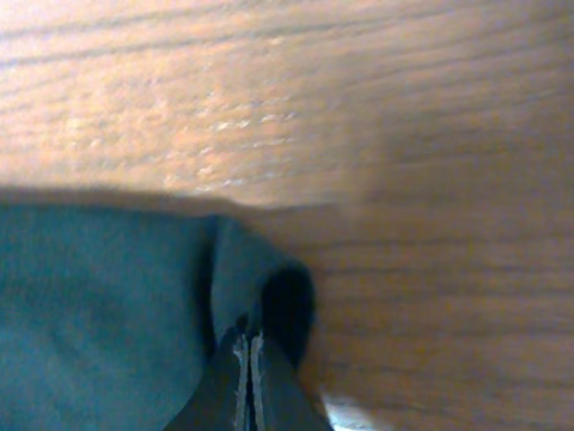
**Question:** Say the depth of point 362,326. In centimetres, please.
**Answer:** 10.3 cm

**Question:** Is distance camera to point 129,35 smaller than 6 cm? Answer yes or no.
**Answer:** no

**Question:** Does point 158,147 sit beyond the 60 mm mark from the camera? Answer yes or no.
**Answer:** yes

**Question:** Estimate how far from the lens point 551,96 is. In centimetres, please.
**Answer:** 9.5 cm

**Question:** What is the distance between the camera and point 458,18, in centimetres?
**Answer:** 10.1 cm

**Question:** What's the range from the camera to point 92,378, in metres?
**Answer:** 0.118 m

